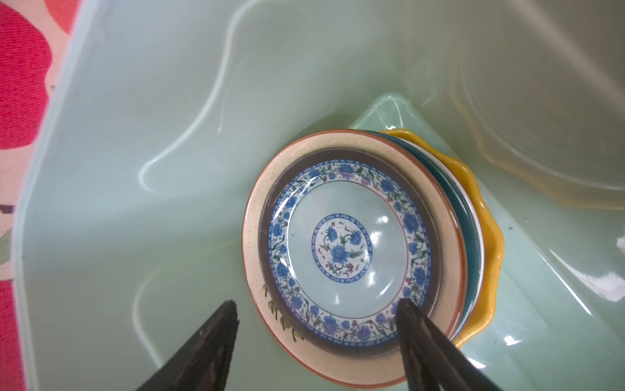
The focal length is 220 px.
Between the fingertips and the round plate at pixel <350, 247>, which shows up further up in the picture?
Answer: the round plate at pixel <350, 247>
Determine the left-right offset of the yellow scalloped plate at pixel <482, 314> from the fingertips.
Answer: 12.1 cm to the right
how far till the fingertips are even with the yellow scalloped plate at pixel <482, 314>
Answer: approx. 3.8 cm
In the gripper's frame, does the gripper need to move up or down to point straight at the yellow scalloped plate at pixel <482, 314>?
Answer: down
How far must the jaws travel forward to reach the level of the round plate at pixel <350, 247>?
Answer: approx. 7.9 cm
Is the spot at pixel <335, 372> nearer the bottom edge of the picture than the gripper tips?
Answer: yes
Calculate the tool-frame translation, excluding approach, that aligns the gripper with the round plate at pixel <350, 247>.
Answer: 3.1 cm to the right; 3.8 cm down
